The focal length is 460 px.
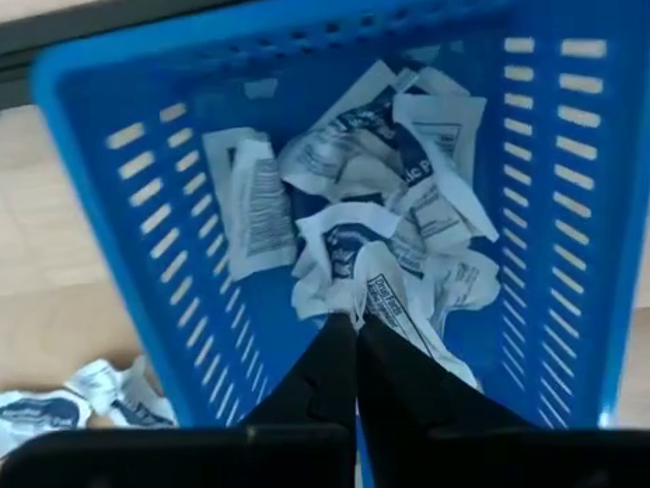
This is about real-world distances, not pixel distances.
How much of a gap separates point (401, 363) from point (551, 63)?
3.11 inches

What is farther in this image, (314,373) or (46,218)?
(46,218)

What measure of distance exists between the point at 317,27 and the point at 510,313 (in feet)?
0.39

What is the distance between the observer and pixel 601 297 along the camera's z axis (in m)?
0.11

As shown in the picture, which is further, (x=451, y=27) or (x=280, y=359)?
(x=280, y=359)

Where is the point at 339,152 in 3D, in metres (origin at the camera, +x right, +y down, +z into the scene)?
(0.004, -0.027, 0.133)

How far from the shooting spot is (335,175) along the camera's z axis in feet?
0.45

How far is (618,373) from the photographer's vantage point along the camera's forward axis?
0.11m

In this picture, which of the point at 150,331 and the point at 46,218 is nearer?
the point at 150,331

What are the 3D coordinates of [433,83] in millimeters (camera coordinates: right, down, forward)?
(31, -46, 130)

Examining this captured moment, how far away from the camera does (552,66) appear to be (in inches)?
4.21

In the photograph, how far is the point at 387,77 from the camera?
0.13m

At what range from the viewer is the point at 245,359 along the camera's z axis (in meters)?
0.16

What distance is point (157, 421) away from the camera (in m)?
0.19

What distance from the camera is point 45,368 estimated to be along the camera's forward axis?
185mm

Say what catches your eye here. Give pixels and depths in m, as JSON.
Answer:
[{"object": "blue tray", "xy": [173, 232], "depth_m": 0.120}]

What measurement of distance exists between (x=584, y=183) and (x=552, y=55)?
0.03m

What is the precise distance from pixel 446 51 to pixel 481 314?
9.2cm
